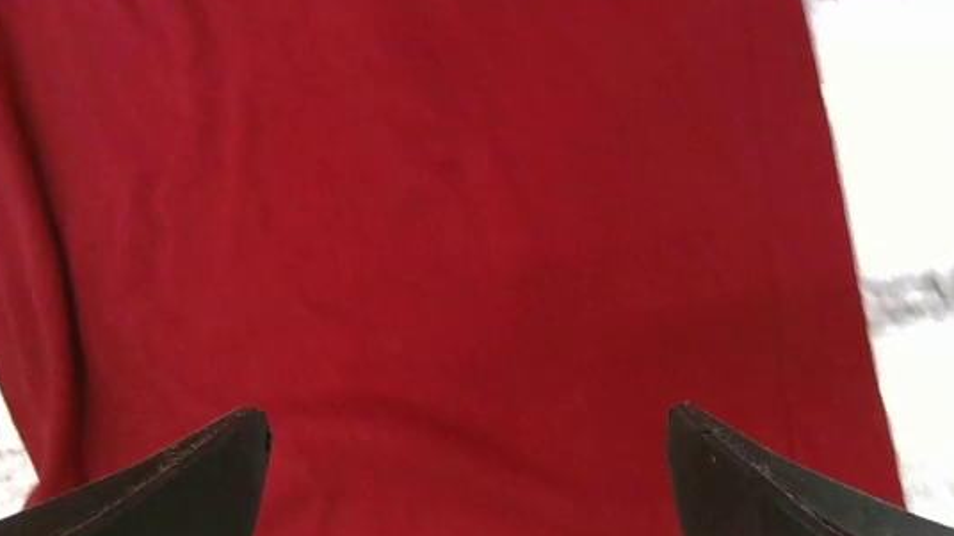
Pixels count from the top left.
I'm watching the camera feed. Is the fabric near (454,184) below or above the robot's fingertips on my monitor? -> above
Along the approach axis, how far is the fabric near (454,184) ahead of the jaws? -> around 0.142 m
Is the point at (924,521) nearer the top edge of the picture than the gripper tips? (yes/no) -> no
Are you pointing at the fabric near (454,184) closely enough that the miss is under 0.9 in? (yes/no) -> no
